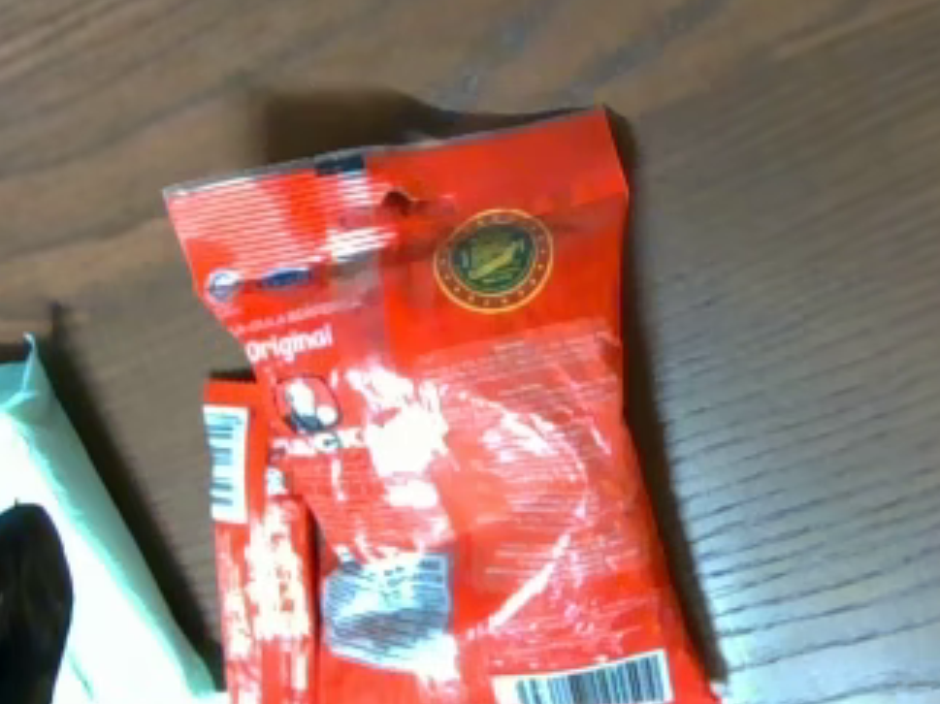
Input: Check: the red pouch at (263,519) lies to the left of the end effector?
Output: yep
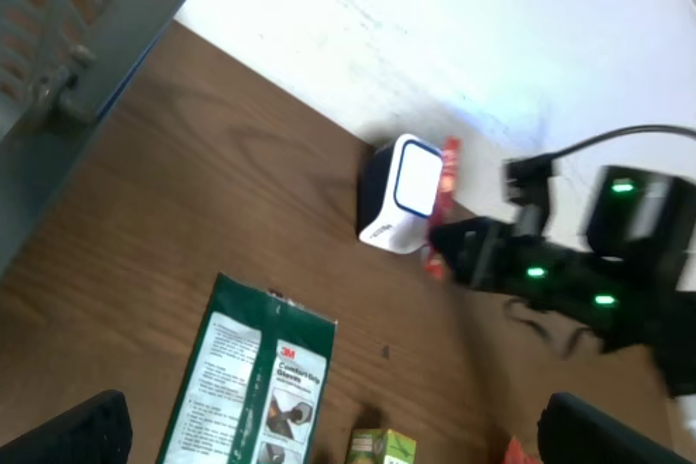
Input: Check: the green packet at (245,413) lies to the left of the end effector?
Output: yep
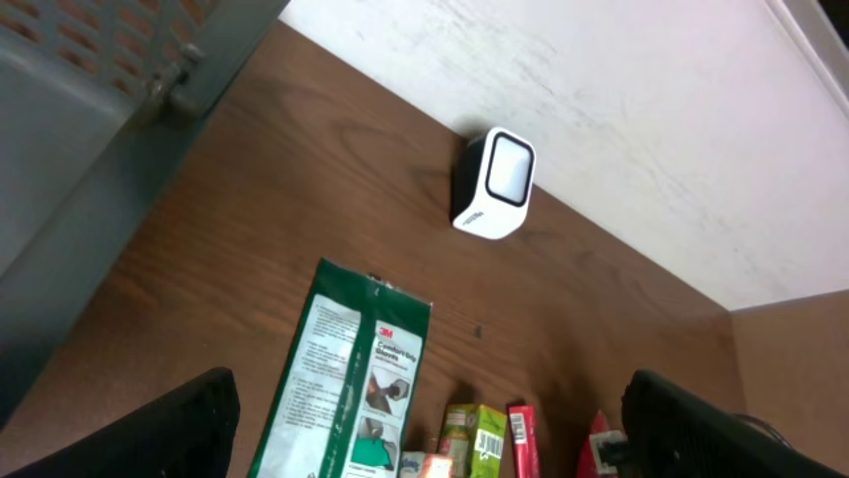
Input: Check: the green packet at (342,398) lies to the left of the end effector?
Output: yep
